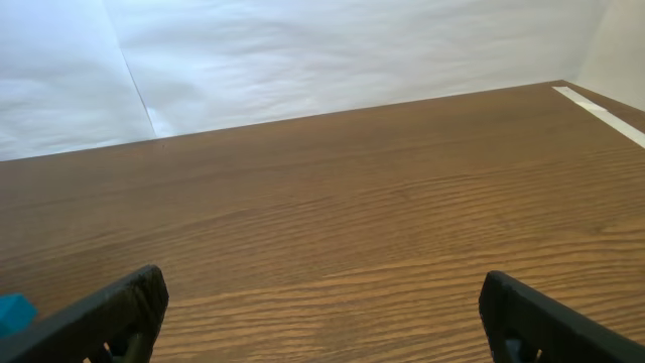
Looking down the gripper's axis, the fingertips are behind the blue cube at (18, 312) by 0.09 metres.
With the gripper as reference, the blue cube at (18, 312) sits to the left.
